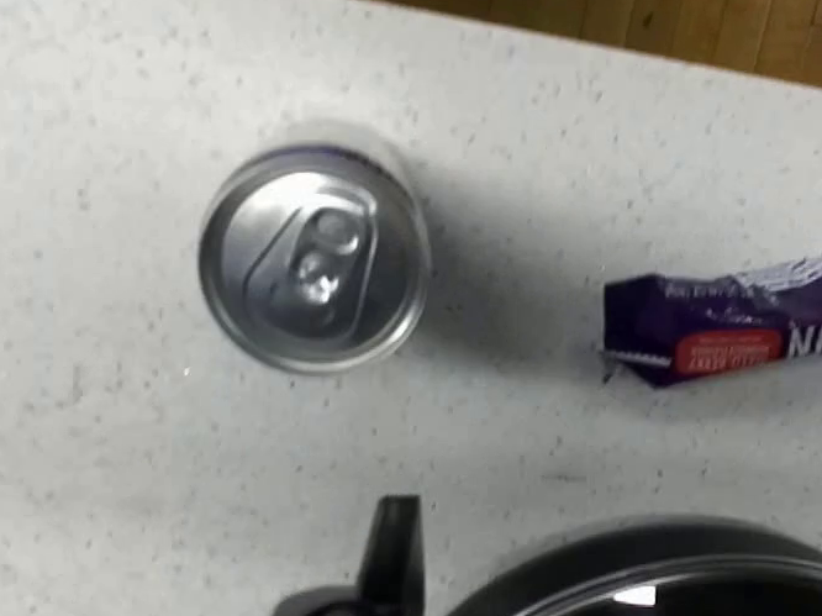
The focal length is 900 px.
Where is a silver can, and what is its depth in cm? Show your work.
Position in the image: (315, 258)
Opposite edges: (273, 145), (353, 366)
Size in the image = sqrt((353 - 273)^2 + (366 - 145)^2) = 235 px
Real size ≈ 5.5 cm
Distance from the camera = focal length * real size / size in the image = 900 * 5.5 / 235 = 21.1 cm
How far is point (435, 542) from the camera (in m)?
0.364
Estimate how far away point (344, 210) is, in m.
0.209
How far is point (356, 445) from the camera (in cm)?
34.3
